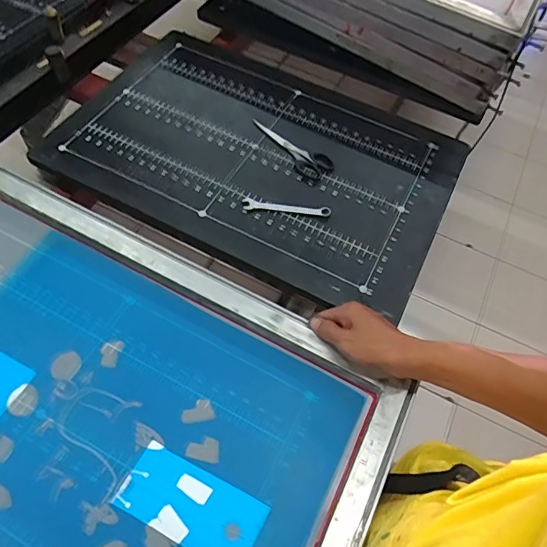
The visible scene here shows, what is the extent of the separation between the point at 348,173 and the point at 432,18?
0.267 m

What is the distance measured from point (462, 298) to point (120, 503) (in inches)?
60.03

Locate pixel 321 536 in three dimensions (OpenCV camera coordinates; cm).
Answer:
(4.7, 25.8, 45.2)

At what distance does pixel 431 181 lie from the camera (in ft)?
2.409

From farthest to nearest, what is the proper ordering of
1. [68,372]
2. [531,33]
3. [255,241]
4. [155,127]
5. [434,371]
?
[531,33]
[155,127]
[255,241]
[68,372]
[434,371]

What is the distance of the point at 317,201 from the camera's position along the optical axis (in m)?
0.693

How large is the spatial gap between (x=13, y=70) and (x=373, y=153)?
64.3 cm

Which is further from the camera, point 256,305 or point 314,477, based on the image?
point 256,305

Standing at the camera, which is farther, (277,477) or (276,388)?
(276,388)

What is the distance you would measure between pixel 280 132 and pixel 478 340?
4.176ft

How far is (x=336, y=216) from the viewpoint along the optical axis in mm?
674

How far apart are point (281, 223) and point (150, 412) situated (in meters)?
0.313

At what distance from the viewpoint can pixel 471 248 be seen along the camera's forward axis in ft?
5.979

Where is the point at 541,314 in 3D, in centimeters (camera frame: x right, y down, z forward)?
(100.6, 15.3, 173.0)

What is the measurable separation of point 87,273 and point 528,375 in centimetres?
51.4

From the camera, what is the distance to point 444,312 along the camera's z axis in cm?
167.8

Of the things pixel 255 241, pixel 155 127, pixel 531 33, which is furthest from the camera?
pixel 531 33

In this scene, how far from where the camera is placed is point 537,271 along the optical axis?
1.794 meters

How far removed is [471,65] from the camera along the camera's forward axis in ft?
2.468

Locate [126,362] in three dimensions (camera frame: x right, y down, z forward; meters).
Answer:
(-0.171, 0.103, 0.537)

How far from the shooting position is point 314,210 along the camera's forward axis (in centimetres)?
67.5

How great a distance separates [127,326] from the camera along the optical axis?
1.839 ft

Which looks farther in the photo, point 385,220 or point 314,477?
point 385,220
